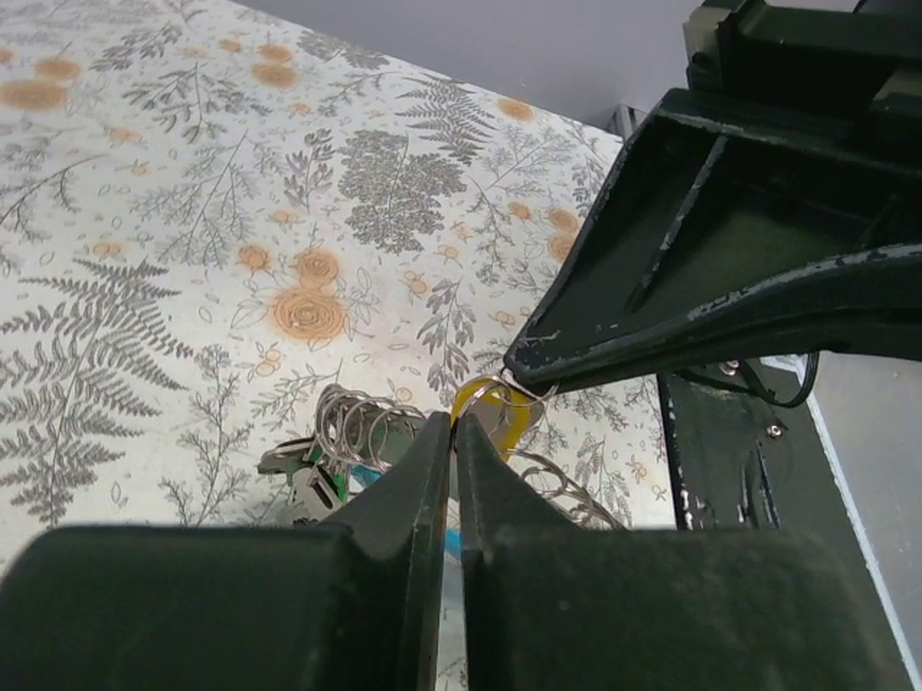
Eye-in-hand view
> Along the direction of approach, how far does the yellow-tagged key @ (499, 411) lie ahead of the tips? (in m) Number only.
0.010
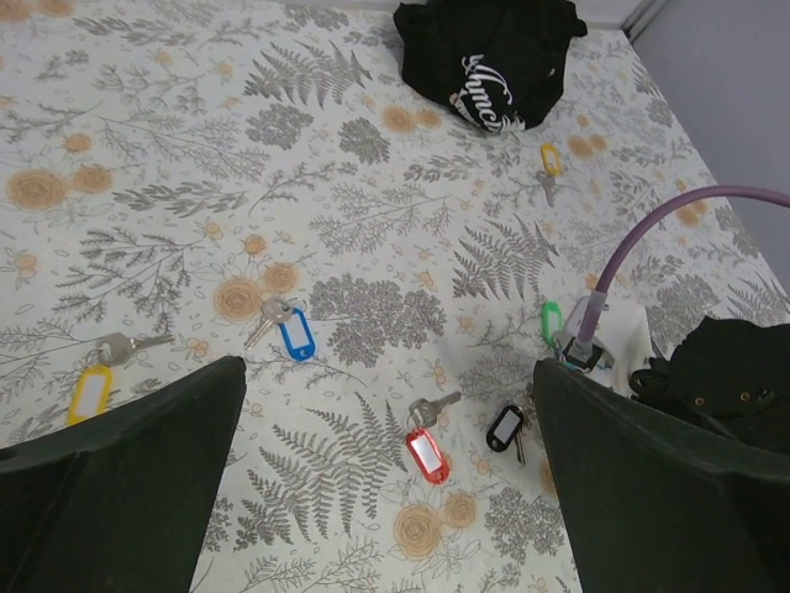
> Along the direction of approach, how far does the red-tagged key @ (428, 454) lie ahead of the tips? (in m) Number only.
0.079
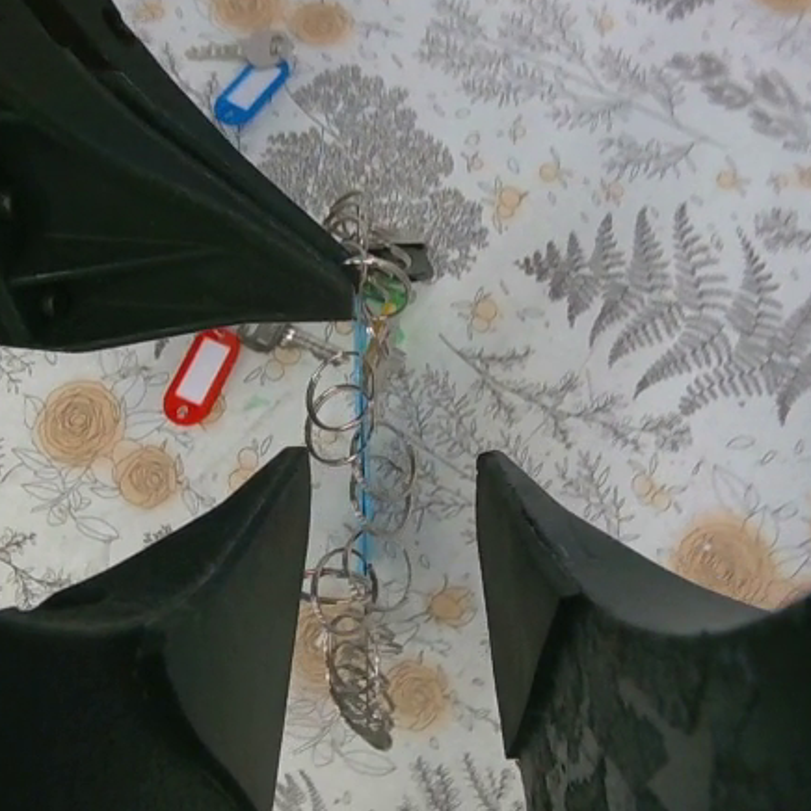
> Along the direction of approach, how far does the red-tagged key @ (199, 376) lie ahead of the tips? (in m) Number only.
0.129
